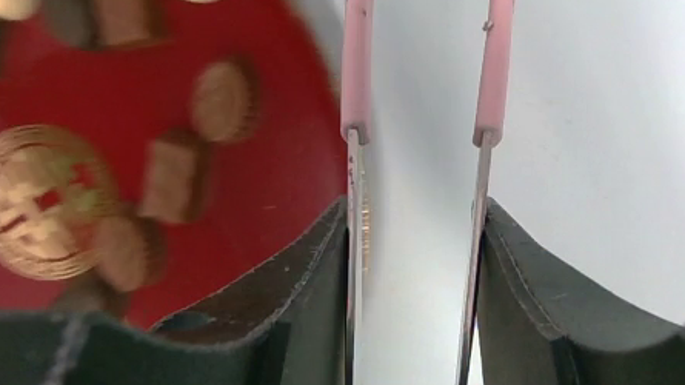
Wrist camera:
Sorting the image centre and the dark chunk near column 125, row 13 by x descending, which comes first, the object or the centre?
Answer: the centre
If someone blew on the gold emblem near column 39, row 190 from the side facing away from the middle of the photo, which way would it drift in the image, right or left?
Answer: right
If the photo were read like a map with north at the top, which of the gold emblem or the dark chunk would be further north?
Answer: the dark chunk
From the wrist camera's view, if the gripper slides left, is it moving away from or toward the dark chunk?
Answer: toward
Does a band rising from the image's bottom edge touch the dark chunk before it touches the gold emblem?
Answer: no
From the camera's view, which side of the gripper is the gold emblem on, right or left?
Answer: left
